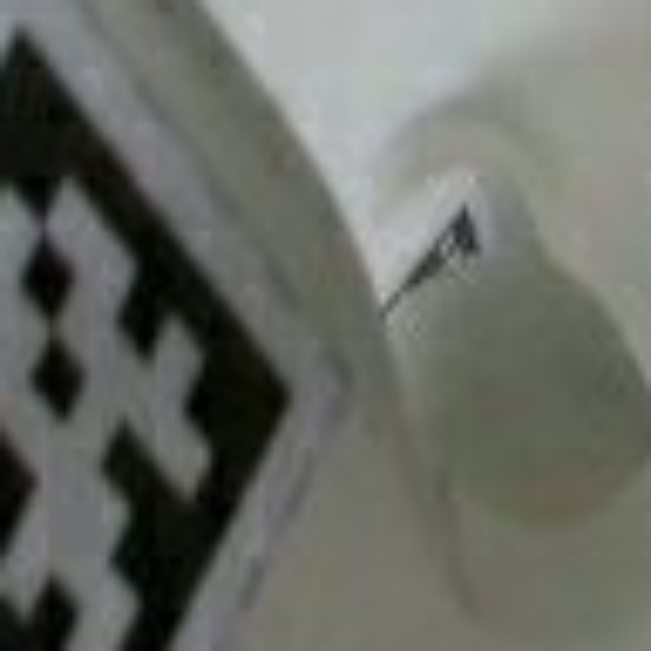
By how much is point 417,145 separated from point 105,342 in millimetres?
113

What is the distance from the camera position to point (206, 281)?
6.4cm

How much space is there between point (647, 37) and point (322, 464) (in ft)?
0.395

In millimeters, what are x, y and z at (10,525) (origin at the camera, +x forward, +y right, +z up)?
(67, -18, -7)

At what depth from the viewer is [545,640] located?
6.8 cm

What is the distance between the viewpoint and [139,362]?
0.213 ft

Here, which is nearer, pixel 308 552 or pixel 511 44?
pixel 308 552

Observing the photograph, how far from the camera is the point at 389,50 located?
171mm

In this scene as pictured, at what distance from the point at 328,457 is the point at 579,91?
117mm

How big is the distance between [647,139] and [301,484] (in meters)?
0.122

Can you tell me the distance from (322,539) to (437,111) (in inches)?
4.38

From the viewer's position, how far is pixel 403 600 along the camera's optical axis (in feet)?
0.218

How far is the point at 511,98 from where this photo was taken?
17.2cm

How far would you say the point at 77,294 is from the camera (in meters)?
0.064

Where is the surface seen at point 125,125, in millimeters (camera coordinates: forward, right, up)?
(63, -11, 6)

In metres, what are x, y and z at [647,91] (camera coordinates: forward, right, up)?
(0.171, 0.053, 0.022)

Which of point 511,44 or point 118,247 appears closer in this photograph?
point 118,247

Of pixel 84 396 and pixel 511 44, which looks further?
pixel 511 44

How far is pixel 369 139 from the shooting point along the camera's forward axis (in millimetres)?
173

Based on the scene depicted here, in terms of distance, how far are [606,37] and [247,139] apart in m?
0.118

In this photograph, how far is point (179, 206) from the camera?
0.207ft
